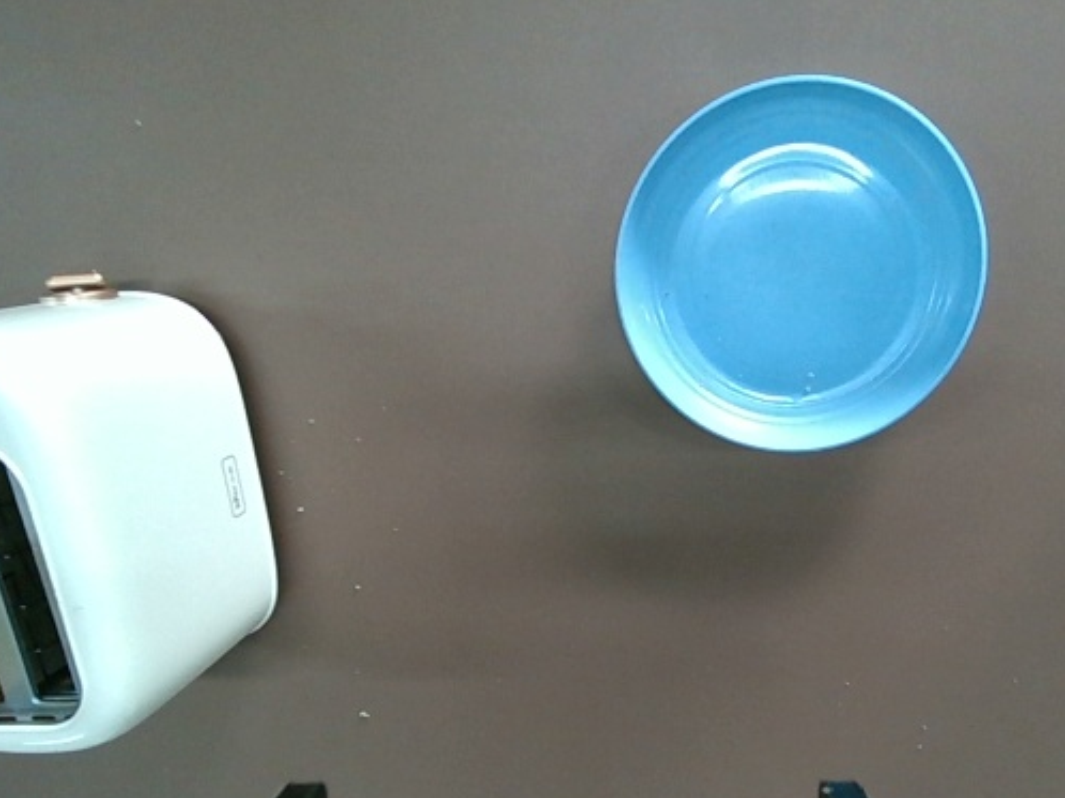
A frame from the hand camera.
To reach the toaster from the image centre, should the gripper move towards or away from the image's left edge?
A. away from B. towards
Answer:
B
Which way should a virtual pan shift the view, right or left, so that the toaster drifts toward the edge?
A. right B. left
Answer:
A
